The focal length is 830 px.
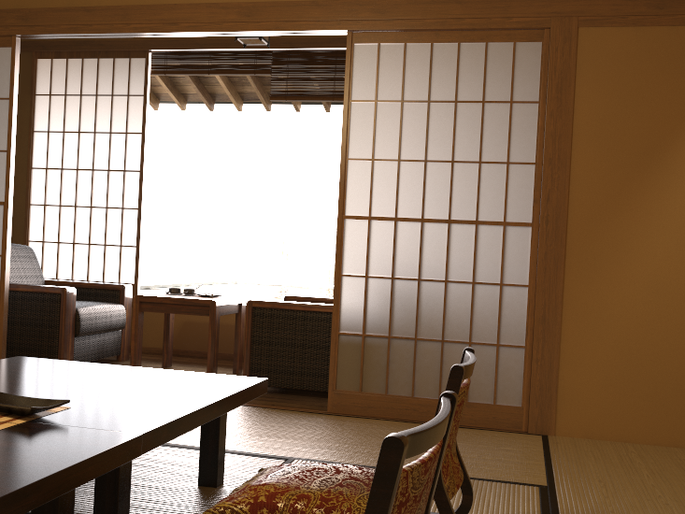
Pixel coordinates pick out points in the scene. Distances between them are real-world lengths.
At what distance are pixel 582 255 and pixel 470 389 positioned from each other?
2992 millimetres

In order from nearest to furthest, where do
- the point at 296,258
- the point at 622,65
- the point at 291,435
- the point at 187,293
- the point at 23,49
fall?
the point at 291,435 → the point at 622,65 → the point at 187,293 → the point at 23,49 → the point at 296,258

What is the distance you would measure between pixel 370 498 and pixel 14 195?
596cm

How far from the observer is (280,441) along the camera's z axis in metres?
3.50

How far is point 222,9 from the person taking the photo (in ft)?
14.2

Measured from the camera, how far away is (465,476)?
2484 mm

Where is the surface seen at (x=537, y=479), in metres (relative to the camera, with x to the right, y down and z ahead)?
(0.73, 0.84, 3.12)

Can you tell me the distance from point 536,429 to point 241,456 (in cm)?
152

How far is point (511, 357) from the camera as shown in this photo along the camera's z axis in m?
7.01

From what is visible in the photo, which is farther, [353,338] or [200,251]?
[200,251]

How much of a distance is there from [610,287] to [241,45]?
133 inches

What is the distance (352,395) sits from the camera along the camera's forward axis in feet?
13.7

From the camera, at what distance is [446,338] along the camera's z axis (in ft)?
23.7

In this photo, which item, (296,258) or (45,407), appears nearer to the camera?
(45,407)

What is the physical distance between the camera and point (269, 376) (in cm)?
462

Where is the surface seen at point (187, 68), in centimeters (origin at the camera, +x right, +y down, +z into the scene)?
(-117, -142, 623)

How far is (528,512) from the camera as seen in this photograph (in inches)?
106

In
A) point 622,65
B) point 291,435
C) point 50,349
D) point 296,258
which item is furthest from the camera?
point 296,258

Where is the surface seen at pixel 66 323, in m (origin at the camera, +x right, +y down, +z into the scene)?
(-1.65, 0.40, 4.92)

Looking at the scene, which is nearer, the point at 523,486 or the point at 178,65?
the point at 523,486

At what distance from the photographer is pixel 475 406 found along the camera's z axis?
4053mm

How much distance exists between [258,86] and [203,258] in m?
5.56

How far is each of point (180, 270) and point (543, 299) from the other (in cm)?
937
